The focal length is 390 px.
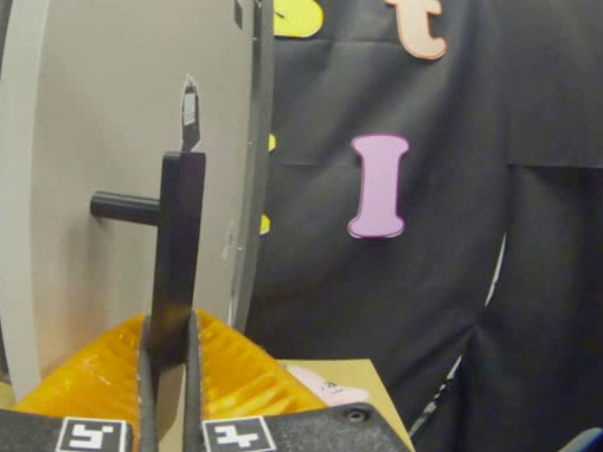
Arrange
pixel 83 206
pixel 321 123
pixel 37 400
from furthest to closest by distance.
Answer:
pixel 321 123, pixel 83 206, pixel 37 400

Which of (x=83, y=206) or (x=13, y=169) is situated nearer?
(x=13, y=169)

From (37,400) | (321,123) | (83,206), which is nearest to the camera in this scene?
(37,400)

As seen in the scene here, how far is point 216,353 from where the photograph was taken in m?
0.11

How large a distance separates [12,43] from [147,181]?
3.85 inches

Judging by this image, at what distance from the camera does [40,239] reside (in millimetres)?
95

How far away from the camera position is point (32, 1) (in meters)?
0.07

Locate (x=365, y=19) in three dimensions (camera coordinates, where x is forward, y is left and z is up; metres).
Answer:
(0.899, -0.223, 0.609)

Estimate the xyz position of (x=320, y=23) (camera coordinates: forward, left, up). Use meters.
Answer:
(0.892, -0.092, 0.596)

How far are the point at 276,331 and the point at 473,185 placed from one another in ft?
2.38

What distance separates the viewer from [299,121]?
0.95 metres

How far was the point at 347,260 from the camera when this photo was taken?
41.23 inches

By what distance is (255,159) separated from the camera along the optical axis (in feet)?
1.36

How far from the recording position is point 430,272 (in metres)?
1.08

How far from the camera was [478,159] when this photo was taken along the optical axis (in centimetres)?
100.2

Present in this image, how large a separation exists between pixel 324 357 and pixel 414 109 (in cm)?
83.9

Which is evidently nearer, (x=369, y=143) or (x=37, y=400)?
(x=37, y=400)

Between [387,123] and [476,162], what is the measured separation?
30.2 cm

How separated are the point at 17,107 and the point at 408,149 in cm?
99.7

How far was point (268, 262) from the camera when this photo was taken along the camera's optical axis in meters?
1.03

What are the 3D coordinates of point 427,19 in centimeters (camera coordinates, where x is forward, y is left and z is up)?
(91.0, -41.8, 61.8)

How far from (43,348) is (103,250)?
0.05 meters

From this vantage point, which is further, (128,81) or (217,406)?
(128,81)
